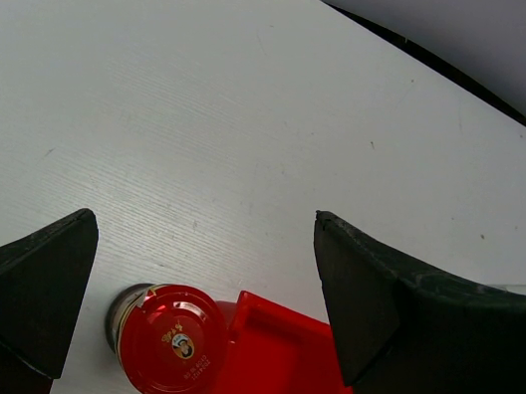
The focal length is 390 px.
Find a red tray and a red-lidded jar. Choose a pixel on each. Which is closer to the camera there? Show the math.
Red tray: at (281, 362), depth ≈ 38.6 cm
Red-lidded jar: at (166, 330), depth ≈ 22.9 cm
Compare the depths: 22.9 < 38.6
Closer to the camera: red-lidded jar
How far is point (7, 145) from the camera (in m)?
0.351
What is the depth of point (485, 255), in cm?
52.1
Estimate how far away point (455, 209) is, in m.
0.523
